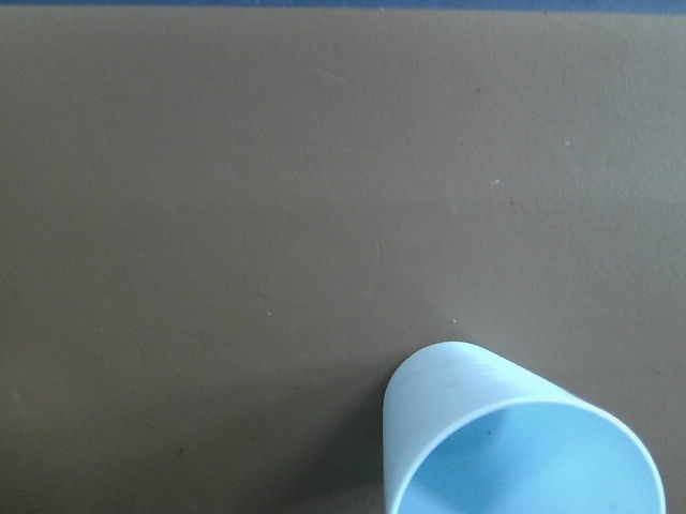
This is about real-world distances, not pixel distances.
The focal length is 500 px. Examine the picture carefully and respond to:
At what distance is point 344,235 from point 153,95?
9.2 centimetres

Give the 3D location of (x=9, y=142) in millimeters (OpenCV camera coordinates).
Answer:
(-129, -45, 192)

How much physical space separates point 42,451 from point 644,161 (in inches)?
10.99

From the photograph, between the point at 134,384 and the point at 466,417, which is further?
the point at 134,384

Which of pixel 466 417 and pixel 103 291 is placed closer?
pixel 466 417

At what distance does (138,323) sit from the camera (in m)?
0.20

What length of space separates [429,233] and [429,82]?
0.06m

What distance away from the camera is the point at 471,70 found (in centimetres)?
20.1

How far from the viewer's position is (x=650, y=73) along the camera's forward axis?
8.12 inches

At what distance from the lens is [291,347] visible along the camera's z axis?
0.681 ft

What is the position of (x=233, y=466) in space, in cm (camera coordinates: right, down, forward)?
(-4.7, 8.7, 21.1)

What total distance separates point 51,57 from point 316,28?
0.10 m

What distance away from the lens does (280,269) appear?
204 mm

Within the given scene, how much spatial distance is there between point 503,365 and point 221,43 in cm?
16.2

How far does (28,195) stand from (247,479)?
0.14 meters

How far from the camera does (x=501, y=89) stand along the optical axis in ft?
0.66

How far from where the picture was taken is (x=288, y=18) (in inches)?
7.65

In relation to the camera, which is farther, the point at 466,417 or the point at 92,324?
the point at 92,324

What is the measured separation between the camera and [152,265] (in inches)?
7.89

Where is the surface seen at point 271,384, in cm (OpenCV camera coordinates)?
(-3.0, 5.2, 20.8)

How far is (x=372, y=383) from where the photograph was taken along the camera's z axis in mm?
211
